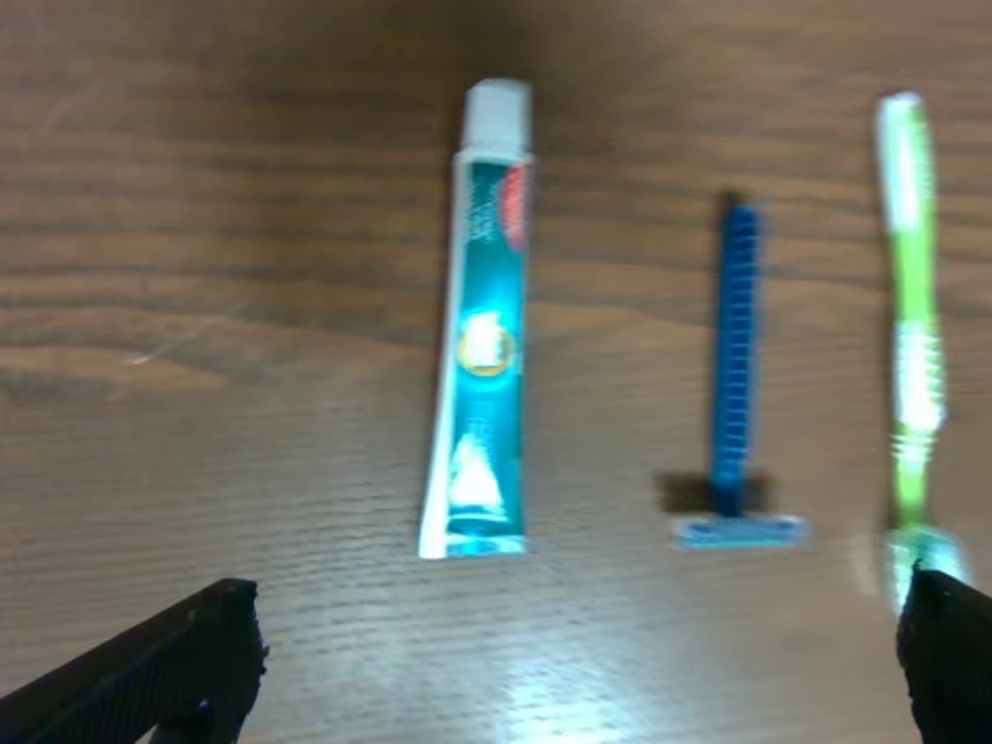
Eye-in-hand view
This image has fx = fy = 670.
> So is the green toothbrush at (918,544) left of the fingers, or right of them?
I'm going with right.
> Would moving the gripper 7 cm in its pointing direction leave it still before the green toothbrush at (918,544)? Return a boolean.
True
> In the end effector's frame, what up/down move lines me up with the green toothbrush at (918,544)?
Move the gripper 8.7 cm down.
